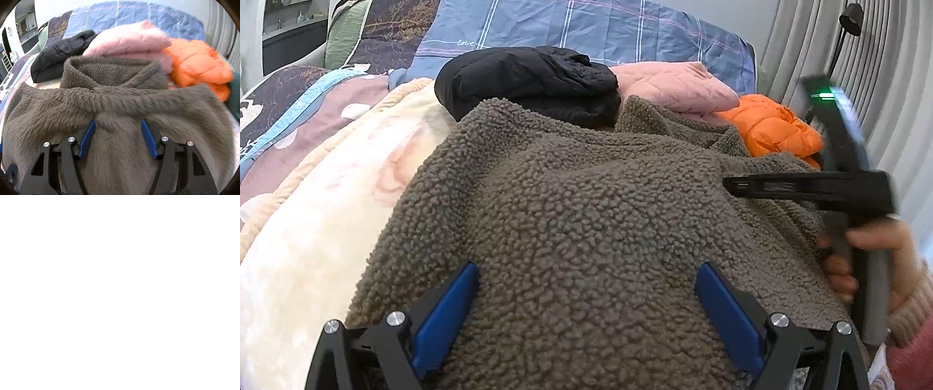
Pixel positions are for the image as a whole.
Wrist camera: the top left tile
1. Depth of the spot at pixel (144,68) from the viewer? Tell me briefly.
The depth is 15.1 cm.
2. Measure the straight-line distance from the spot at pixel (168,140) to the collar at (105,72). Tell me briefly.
Best guess: 14.7 cm.
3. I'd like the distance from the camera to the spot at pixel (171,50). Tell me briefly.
About 21.3 cm.
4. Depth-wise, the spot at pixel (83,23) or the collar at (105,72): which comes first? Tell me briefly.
The closer one is the collar at (105,72).
